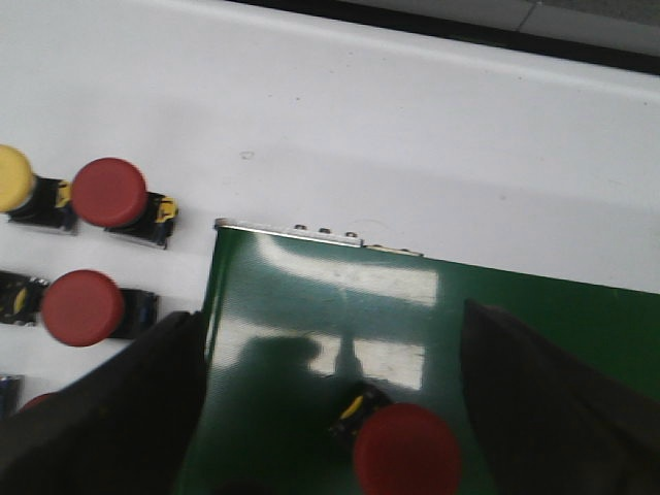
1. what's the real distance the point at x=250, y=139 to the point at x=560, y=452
30.3 cm
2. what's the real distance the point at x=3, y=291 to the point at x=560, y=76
39.2 cm
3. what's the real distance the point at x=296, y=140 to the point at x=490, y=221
14.4 cm
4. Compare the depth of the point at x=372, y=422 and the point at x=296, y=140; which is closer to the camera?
The point at x=372, y=422
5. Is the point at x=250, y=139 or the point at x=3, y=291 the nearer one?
The point at x=3, y=291
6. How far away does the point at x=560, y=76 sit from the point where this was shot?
37.9 cm
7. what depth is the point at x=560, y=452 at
7.6 cm
